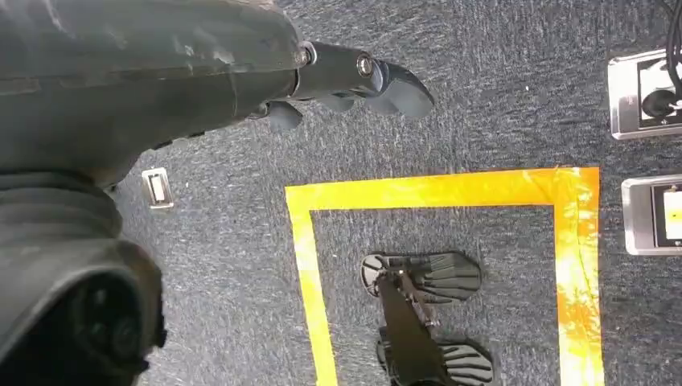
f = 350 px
(1) Which is closer to the camera if you compare point 347,281 and point 474,300?
(A) point 347,281
(B) point 474,300
Solution: (B) point 474,300
(2) Which is closer to the camera if you compare point 262,234 and point 465,55?
(A) point 262,234
(B) point 465,55
Solution: (B) point 465,55
(3) Which is closer to the camera if you compare point 490,96 and point 244,290?
(A) point 244,290
(B) point 490,96
Solution: (B) point 490,96
(4) Work out how far point 225,265 is from the camera's viewpoint.
(A) 38.9 centimeters
(B) 90.6 centimeters
(C) 59.3 centimeters
(D) 138.2 centimeters
Solution: (B) 90.6 centimeters
